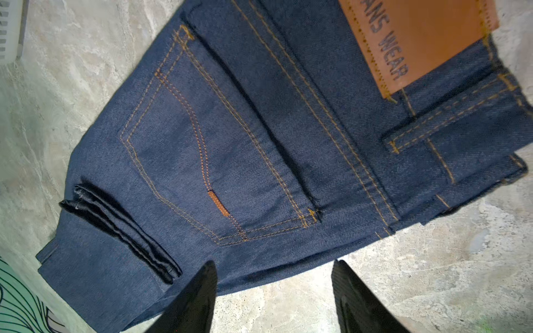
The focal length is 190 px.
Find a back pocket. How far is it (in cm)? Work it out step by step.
Pixel: (208, 161)
Endpoints: (151, 79), (263, 237)
Span in the image = sqrt((263 - 151)^2 + (237 - 79)^2) = 194 px
Actual span ≈ 16.5 cm
Distance = focal length * actual span / span in the image = 190 * 16.5 / 194 = 16.2 cm
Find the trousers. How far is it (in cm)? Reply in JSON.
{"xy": [248, 160], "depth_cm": 15.8}
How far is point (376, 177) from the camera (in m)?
0.132
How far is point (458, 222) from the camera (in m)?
0.135
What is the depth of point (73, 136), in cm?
24.2
